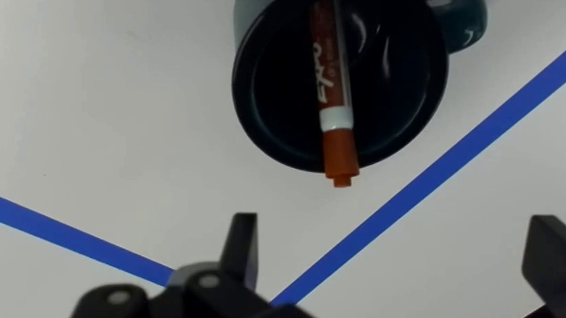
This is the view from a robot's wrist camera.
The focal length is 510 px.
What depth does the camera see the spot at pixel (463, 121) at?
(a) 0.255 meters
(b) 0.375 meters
b
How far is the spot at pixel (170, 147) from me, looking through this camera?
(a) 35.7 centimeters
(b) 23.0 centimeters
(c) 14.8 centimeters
a
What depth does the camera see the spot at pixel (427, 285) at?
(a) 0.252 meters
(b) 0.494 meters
b
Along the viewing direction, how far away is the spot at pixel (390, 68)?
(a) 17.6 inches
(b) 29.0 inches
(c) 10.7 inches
c
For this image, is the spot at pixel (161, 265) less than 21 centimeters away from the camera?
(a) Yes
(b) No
b
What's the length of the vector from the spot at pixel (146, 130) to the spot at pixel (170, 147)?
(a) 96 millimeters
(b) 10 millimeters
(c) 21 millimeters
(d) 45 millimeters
c
